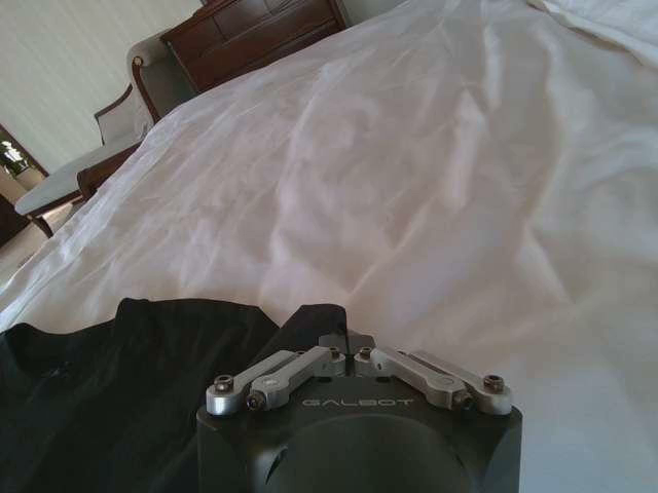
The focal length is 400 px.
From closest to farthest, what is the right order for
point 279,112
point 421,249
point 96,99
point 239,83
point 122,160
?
point 421,249 → point 279,112 → point 239,83 → point 122,160 → point 96,99

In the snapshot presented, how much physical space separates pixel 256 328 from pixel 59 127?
166.27 inches

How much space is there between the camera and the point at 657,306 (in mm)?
199

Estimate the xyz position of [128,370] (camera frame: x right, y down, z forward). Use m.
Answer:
(-0.170, 0.106, 0.348)

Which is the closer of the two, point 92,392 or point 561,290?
point 561,290

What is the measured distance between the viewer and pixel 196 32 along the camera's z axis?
8.599ft

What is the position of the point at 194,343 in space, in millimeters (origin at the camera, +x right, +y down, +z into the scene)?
(-111, 82, 348)

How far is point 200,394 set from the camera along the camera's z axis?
300 mm

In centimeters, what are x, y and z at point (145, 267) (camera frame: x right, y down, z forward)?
(-23.0, 2.4, 51.9)

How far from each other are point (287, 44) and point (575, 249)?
107.92 inches

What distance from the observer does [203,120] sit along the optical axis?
1029 mm

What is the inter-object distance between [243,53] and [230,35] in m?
0.131

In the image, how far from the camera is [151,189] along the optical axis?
2.519 feet

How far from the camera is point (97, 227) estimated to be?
2.390 ft

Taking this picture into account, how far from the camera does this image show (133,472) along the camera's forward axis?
0.848 feet

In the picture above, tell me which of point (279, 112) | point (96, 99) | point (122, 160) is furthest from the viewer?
point (96, 99)

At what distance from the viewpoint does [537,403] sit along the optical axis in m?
0.192

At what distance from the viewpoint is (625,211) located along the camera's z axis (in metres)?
0.248

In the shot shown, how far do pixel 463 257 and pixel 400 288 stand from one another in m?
0.050

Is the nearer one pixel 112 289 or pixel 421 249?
pixel 421 249

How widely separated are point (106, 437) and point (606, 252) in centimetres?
35.9

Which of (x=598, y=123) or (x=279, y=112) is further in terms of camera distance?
(x=279, y=112)

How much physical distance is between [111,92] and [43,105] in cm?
66.8
